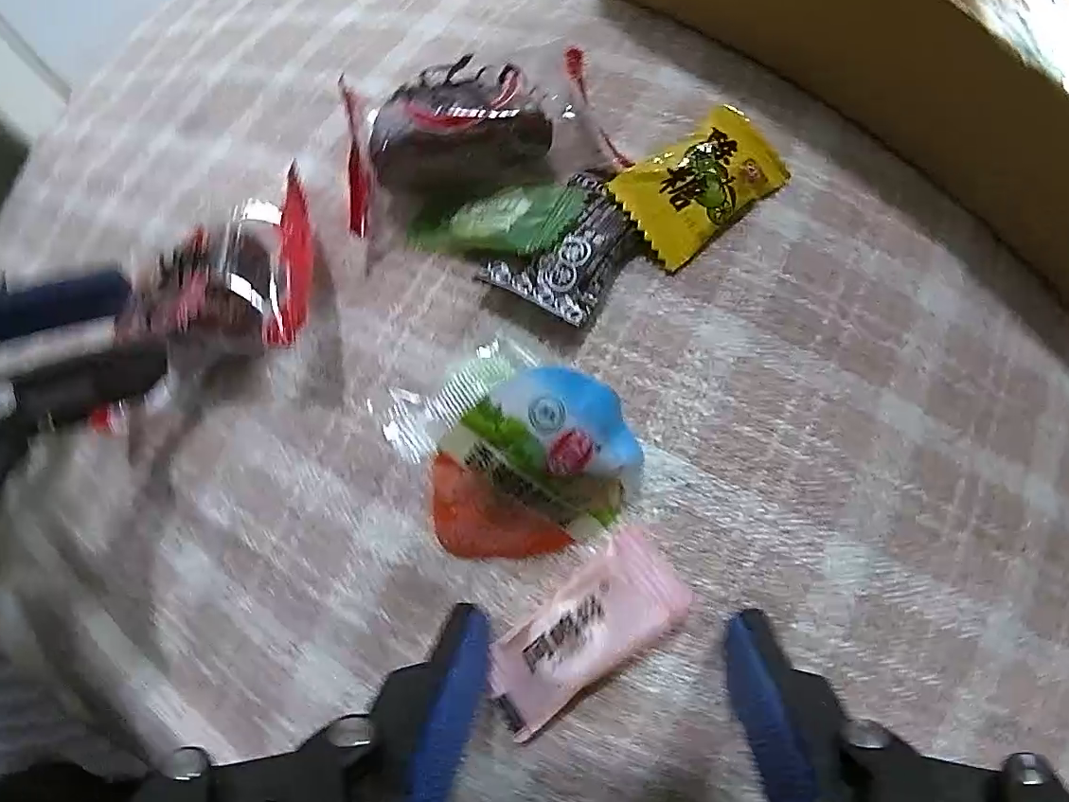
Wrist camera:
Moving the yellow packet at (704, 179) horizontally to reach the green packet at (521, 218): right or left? left
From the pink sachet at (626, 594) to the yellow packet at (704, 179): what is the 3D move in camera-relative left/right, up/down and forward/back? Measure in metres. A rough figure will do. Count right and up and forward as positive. 0.02, 0.10, 0.01
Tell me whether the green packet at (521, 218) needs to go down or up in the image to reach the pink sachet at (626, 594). down
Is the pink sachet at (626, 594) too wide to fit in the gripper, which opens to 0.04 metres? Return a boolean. False
